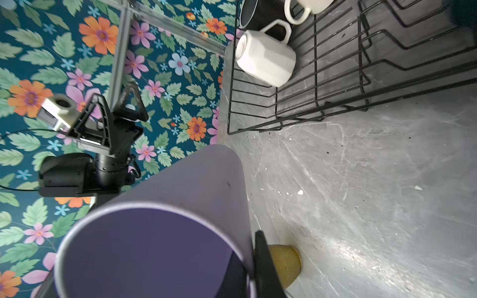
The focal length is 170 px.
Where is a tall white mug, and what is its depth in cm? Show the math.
Position in the image: (265, 58)
Endpoints: (242, 36), (295, 61)
Size in the image = sqrt((295 - 242)**2 + (61 - 36)**2) = 59 px
True size ~ 12.0 cm
Distance = focal length * true size / size in the image = 170 * 12.0 / 59 = 34.6 cm
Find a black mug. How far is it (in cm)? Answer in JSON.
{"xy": [260, 11], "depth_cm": 33.6}
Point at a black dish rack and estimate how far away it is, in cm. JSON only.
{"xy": [416, 56], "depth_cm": 21.4}
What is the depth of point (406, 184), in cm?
21.0
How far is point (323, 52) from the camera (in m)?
0.328
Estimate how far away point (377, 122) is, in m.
0.243
